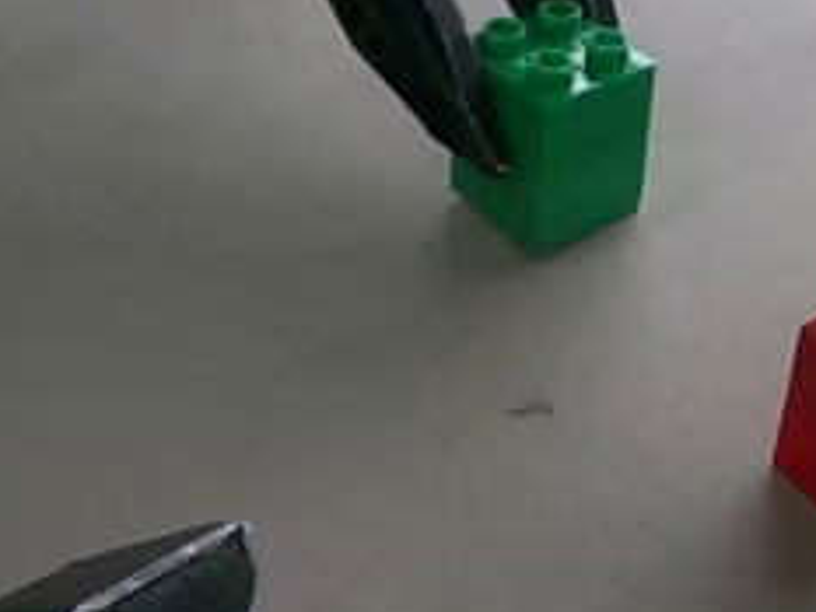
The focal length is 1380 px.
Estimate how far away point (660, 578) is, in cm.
24.4
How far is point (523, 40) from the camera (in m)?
0.29
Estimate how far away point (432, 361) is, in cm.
27.8
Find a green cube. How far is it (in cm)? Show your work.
Position in the image: (572, 85)
Opposite edges: (533, 253), (580, 9)
Apparent span = √((580 − 533)² + (253 − 9)²) = 248 px
Physical span ≈ 5.3 cm
Distance from the camera = focal length × physical span / apparent span = 1380 × 5.3 / 248 = 29.5 cm
